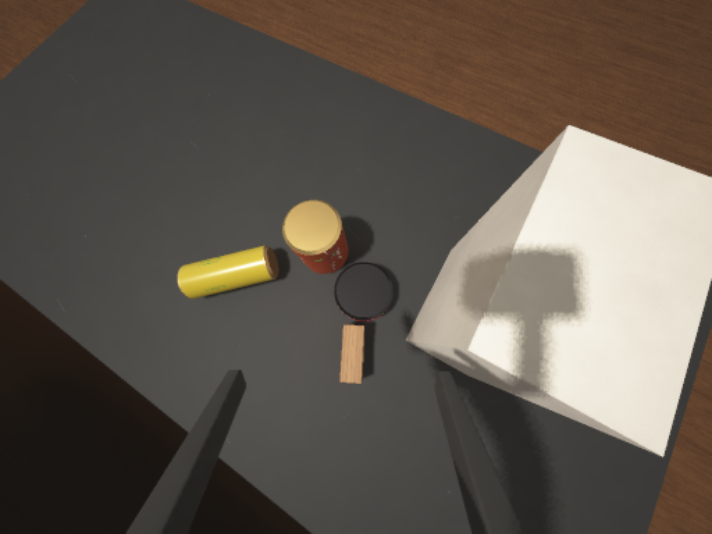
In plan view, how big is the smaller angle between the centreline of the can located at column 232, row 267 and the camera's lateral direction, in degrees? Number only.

13

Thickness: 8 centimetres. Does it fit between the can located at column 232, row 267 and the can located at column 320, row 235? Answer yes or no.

No

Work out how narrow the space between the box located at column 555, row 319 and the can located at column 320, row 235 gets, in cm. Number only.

14

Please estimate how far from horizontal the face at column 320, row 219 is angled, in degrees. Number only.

0

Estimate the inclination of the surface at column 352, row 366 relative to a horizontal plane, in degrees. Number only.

0

